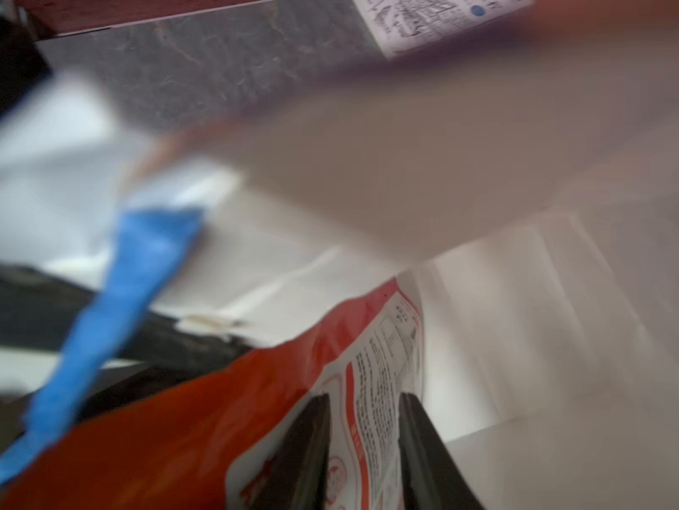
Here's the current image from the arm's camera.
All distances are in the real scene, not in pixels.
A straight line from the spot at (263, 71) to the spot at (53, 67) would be 24.4 centimetres long.
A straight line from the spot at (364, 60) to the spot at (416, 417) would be 43.9 centimetres long.
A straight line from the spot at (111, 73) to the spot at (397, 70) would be 36.4 centimetres long.
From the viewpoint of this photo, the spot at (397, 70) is 39.8 centimetres away.
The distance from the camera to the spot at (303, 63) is 39.1 centimetres.
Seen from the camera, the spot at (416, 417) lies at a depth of 8.2 centimetres.
